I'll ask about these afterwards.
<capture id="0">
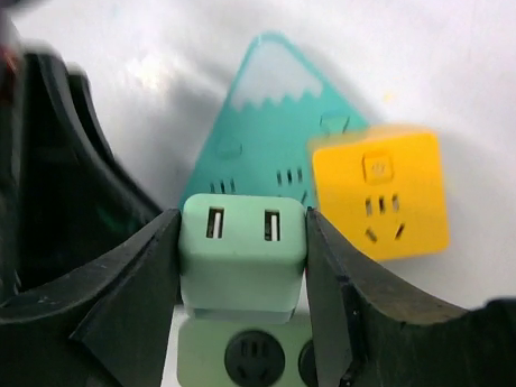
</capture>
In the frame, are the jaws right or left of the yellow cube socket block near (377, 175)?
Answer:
Left
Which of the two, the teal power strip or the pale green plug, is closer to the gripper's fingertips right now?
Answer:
The pale green plug
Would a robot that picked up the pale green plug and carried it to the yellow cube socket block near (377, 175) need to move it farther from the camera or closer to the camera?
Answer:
Farther
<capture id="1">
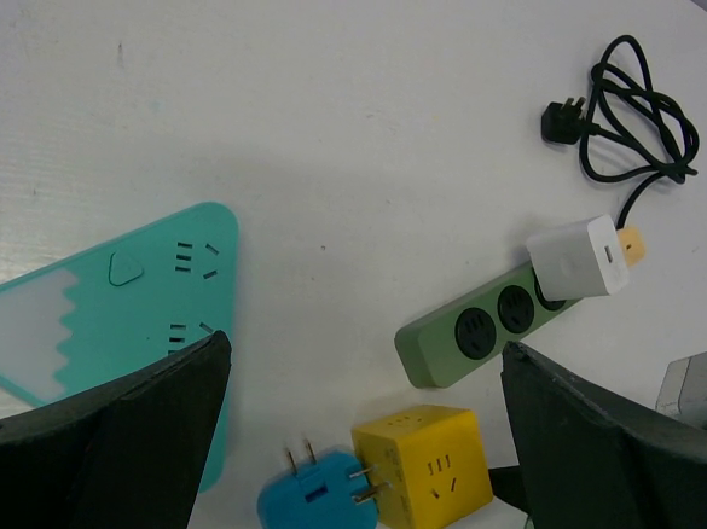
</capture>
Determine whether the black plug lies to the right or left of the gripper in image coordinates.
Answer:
Right
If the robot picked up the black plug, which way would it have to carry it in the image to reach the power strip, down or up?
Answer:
Down
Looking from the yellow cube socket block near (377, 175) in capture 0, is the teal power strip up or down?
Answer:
Up
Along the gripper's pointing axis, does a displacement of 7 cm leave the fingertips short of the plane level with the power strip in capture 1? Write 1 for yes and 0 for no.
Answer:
1
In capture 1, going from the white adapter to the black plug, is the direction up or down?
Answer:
Up
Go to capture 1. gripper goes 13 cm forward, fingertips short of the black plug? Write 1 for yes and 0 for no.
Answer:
1
